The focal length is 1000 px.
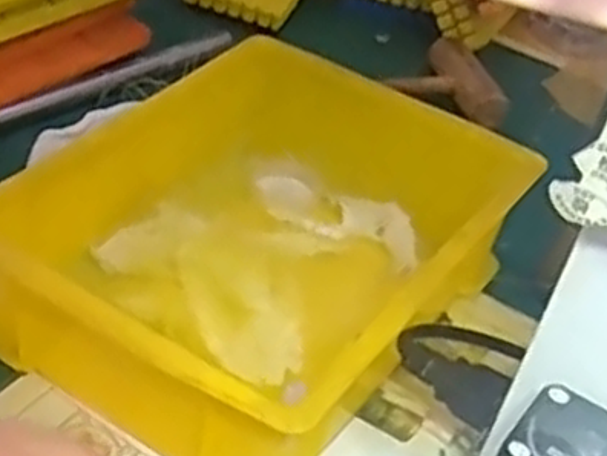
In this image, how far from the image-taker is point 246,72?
1.751 feet

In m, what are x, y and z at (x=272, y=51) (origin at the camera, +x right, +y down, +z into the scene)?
(-0.017, -0.093, 0.538)

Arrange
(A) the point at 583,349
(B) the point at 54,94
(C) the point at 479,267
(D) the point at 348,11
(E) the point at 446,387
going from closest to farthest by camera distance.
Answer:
(A) the point at 583,349 → (E) the point at 446,387 → (C) the point at 479,267 → (B) the point at 54,94 → (D) the point at 348,11

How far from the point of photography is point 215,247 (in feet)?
1.573

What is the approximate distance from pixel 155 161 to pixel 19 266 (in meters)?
0.132

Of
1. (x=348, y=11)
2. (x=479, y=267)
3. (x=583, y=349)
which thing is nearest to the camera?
(x=583, y=349)

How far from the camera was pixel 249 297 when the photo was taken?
1.533 feet

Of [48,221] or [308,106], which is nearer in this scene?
[48,221]

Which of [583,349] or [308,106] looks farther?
[308,106]

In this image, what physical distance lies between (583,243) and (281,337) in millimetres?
173

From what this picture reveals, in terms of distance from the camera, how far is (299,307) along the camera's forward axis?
0.478 m

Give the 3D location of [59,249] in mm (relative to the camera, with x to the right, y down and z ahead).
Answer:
(-116, 10, 466)

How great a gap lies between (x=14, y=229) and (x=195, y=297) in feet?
0.287

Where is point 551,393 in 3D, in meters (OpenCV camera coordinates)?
(0.080, 0.054, 0.337)

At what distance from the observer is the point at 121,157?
48.1 centimetres

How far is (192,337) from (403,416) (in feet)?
0.341

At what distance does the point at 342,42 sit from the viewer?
29.03 inches

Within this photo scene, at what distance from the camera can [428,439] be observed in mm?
455

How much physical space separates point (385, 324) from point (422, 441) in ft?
0.272

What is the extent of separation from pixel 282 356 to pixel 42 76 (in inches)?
10.69

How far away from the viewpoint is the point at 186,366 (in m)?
0.360

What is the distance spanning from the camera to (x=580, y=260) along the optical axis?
1.065 ft

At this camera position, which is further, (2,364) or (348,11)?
(348,11)
